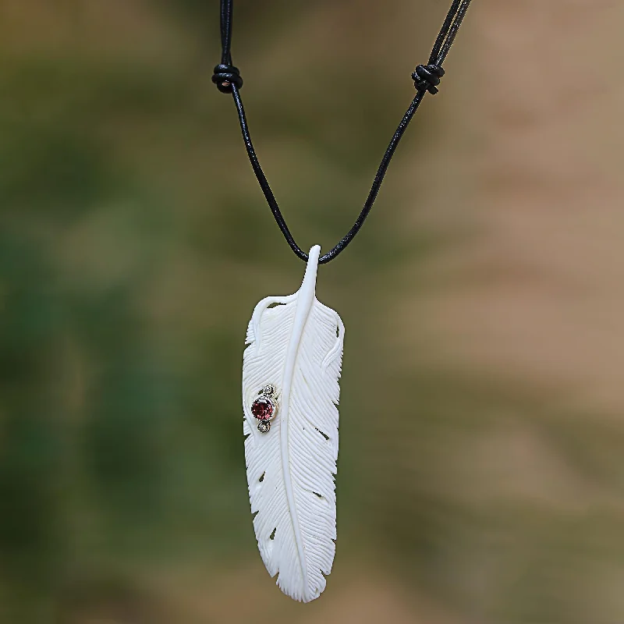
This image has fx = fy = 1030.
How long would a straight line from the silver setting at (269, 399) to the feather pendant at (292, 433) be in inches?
0.3 in
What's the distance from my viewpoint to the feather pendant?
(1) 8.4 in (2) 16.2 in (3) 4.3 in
1
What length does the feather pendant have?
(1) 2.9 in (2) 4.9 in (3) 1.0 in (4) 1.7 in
1
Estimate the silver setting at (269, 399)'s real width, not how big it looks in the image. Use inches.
0.2 in
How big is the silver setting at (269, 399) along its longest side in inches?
0.4 in
